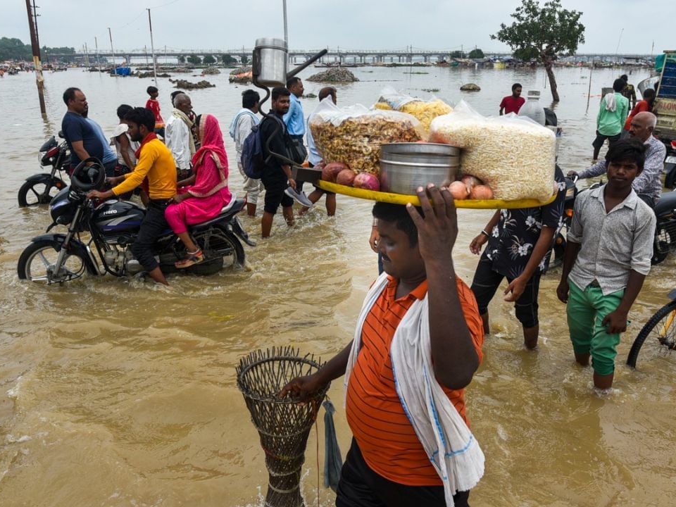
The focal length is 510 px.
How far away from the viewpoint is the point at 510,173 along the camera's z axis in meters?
1.60

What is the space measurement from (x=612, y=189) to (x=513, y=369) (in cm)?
159

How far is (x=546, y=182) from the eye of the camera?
1666mm

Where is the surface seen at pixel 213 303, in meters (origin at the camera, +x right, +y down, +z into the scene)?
(-1.26, 0.50, 5.16)

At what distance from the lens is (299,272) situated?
595 cm

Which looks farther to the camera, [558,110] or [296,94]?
[558,110]

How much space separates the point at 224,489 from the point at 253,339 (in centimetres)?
175

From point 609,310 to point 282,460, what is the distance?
2306 millimetres

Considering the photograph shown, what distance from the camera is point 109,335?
449 cm

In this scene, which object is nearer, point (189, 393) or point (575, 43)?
point (189, 393)

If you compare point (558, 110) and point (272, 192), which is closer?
point (272, 192)

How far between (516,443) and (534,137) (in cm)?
223

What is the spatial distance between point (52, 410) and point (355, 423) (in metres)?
2.65

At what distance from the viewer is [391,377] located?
1561 millimetres

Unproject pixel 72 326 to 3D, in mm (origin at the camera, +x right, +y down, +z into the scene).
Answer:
(-2362, 650, 4610)

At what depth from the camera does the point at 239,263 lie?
589cm

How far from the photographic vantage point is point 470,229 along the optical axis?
25.0 ft

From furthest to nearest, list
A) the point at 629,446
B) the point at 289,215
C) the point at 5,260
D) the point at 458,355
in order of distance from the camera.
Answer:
1. the point at 289,215
2. the point at 5,260
3. the point at 629,446
4. the point at 458,355

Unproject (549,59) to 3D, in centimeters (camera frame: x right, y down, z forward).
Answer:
(1149, -1053, 2724)

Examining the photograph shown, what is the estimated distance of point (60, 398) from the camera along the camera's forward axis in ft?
11.8

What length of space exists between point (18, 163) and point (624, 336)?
43.4 ft

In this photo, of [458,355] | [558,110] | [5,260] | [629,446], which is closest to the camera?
[458,355]

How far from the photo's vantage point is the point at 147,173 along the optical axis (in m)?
5.05
